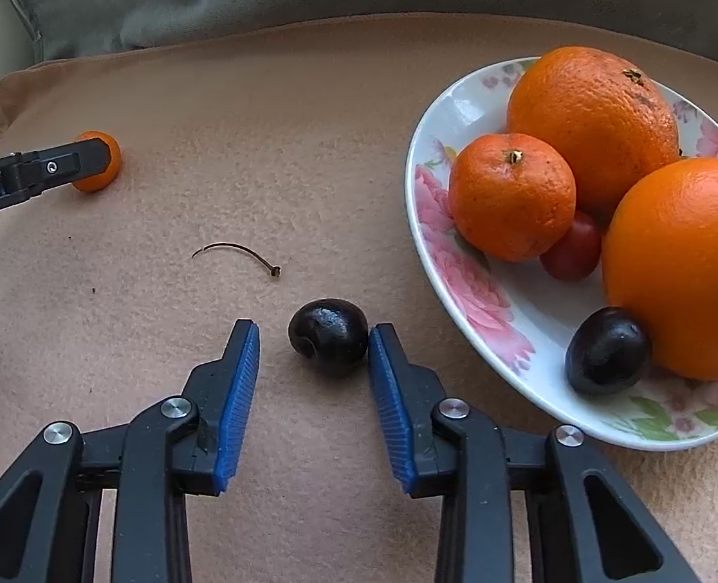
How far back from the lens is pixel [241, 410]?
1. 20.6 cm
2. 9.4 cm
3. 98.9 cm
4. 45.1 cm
2.
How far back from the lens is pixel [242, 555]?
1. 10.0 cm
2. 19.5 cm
1.
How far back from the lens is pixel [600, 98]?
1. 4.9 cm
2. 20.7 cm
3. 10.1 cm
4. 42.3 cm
3.
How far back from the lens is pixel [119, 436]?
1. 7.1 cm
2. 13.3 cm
1.
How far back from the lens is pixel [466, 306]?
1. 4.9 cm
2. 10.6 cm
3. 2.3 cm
2.
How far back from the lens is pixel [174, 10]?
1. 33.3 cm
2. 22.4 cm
2.
